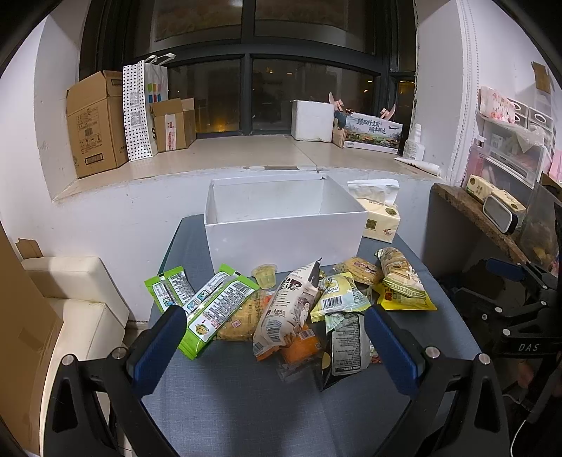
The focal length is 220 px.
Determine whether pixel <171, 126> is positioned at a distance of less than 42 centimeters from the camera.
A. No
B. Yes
A
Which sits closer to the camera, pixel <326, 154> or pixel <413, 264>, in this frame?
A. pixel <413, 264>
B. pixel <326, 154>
A
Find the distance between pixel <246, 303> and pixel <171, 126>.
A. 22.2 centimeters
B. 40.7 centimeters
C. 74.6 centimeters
C
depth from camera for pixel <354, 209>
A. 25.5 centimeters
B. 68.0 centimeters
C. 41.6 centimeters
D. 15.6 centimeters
C
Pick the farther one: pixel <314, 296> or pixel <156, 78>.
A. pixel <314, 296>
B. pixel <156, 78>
B
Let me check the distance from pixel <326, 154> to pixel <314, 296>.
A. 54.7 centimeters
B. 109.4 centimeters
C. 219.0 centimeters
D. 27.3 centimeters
A
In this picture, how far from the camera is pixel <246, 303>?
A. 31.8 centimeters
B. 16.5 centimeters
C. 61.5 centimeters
A
